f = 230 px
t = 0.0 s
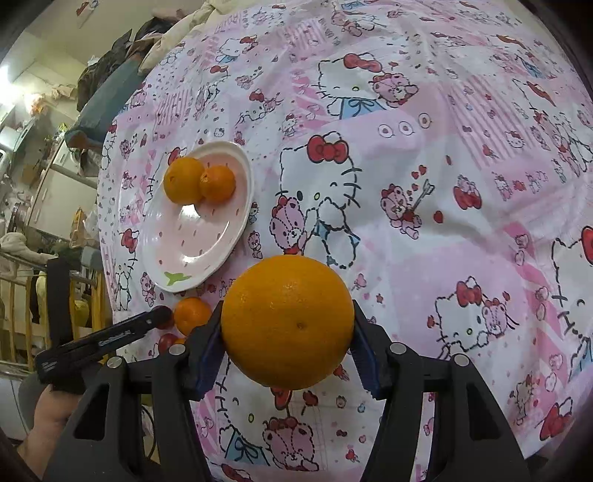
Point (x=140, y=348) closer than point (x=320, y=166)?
no

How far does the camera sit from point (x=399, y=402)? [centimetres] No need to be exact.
5 centimeters

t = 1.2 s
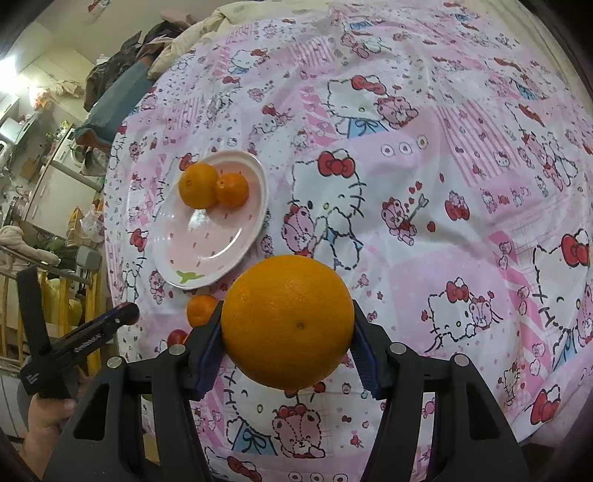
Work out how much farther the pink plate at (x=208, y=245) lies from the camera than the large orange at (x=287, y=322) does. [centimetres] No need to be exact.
21 centimeters

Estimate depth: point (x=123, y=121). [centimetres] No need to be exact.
40 centimeters

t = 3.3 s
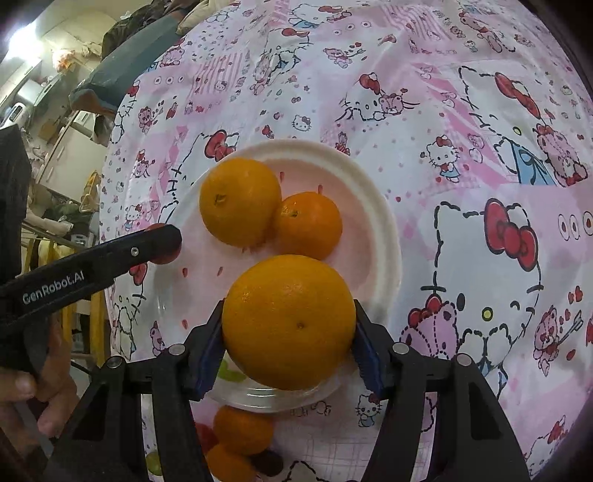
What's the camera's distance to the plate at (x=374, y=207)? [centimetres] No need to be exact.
13 centimeters

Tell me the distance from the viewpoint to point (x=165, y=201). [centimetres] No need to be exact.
23 centimeters

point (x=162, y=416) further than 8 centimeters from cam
no

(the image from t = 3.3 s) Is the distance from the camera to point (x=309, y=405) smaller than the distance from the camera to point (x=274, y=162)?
yes

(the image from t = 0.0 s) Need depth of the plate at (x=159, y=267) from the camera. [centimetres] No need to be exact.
27 centimeters

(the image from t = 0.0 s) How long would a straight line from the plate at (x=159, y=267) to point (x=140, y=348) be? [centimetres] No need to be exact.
13 centimeters

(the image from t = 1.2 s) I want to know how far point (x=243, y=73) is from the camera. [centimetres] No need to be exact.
38 centimeters

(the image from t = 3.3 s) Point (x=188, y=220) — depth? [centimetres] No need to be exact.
20 centimeters

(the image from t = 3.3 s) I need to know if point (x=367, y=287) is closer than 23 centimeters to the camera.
yes

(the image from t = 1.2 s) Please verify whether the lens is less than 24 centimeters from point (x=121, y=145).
no

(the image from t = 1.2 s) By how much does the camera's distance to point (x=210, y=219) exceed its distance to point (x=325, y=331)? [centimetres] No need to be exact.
22 centimeters

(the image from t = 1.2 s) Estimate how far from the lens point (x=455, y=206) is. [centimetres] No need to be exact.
17 centimeters

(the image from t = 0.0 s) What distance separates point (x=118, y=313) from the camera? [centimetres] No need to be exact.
29 centimeters

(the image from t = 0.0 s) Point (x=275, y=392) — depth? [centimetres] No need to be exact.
17 centimeters

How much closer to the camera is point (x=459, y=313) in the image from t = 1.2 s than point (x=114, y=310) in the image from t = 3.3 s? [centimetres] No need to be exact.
7 centimeters

